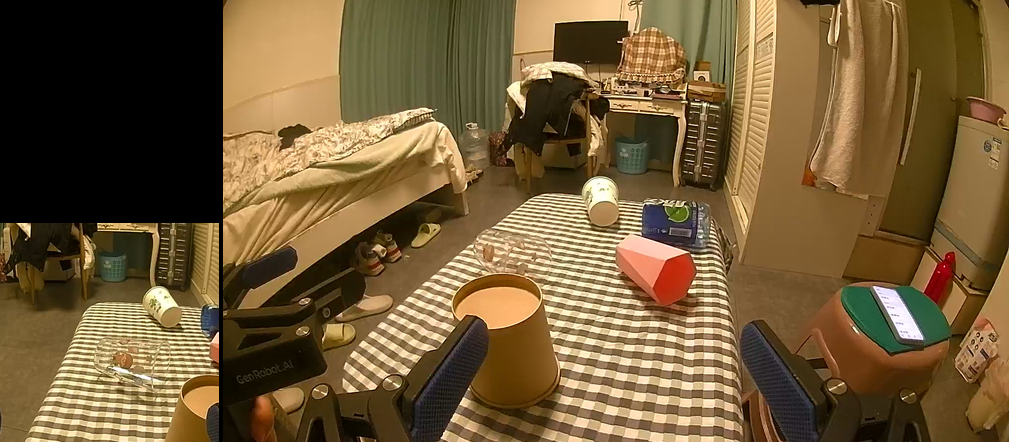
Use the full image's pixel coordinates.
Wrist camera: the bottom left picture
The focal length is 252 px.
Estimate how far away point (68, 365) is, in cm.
40.4
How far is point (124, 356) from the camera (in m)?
0.34
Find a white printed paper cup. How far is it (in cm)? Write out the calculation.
Position in the image: (161, 306)
Opposite edges: (151, 316), (173, 298)
Size in pixels = sqrt((173 - 151)^2 + (316 - 298)^2) = 28 px
Physical size ≈ 6.2 cm
Distance = focal length * physical size / size in pixels = 252 * 6.2 / 28 = 55.8 cm
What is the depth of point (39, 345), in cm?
149.4
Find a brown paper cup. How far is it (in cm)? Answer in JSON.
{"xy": [198, 440], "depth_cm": 18.5}
